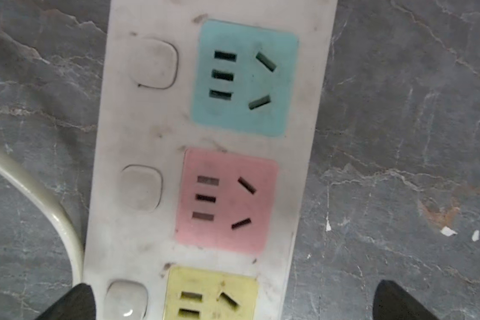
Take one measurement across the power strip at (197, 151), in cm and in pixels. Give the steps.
Physical span ≈ 7.8 cm
Edges: (97, 141), (308, 162)
Span in the image = √((308 - 97)² + (162 - 141)²) = 212 px
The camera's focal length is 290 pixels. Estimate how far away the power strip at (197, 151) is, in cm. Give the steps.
Depth = focal length × physical span / span in the image = 290 × 7.8 / 212 = 10.7 cm
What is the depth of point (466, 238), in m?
0.140
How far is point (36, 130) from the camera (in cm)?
13.2
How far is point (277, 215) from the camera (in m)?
0.109
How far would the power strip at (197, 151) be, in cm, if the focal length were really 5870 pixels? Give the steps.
Depth = focal length × physical span / span in the image = 5870 × 7.8 / 212 = 216.0 cm
